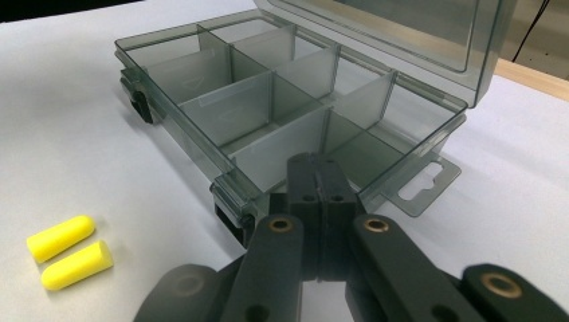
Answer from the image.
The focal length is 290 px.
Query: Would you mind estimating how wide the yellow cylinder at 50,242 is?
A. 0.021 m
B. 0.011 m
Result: B.
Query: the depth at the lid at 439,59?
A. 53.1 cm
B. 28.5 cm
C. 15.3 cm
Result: C.
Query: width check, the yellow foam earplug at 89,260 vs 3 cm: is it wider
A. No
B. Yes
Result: A.
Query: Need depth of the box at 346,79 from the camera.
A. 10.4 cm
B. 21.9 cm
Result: B.
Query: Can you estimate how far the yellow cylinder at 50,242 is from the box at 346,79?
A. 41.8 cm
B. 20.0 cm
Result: B.
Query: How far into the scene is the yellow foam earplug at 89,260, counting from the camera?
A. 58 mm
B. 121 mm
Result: B.
